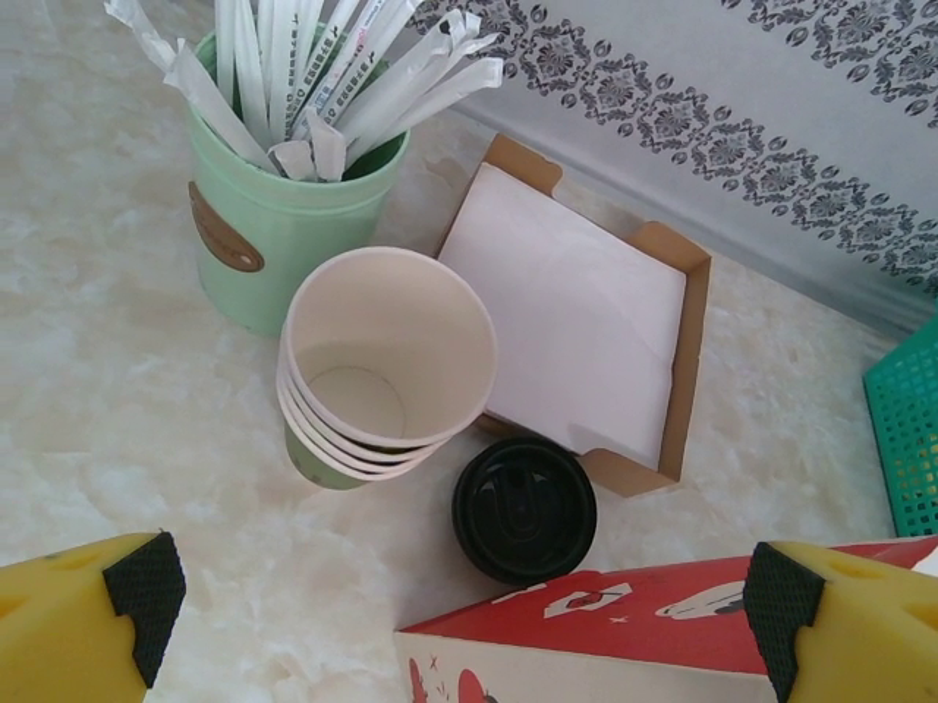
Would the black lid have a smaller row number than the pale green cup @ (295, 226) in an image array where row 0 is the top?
No.
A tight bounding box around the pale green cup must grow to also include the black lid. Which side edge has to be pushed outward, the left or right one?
Right.
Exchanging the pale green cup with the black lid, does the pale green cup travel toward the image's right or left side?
Right.
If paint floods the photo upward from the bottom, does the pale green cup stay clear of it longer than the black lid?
Yes.
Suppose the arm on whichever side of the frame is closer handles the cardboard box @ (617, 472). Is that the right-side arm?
Yes.
